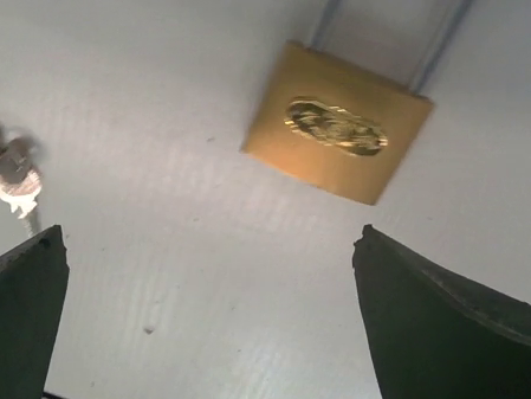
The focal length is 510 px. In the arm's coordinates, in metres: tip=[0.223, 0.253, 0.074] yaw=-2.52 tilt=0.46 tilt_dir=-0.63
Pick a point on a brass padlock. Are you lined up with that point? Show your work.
Brass padlock: pixel (340, 118)
Spot straight below the gripper: (238, 147)
Offset right in the image: about 0.038 m
Offset up in the image: about 0.018 m
Image right, in the arm's axes = (cos(yaw), sin(yaw)) = (cos(-2.52), sin(-2.52)) = (-0.813, -0.582)
Image up, in the arm's axes = (-sin(yaw), cos(yaw)) = (0.582, -0.813)
Move = offset right * image right + offset up * image up = 0.038 * (-0.813, -0.582) + 0.018 * (0.582, -0.813) = (-0.020, -0.037) m
New position = tip + move = (0.223, 0.253) + (-0.020, -0.037) = (0.203, 0.216) m
Distance to move = sqrt((-0.020)^2 + (-0.037)^2) = 0.042 m
Lined up (within 0.02 m)? 0.042 >= 0.02, so no
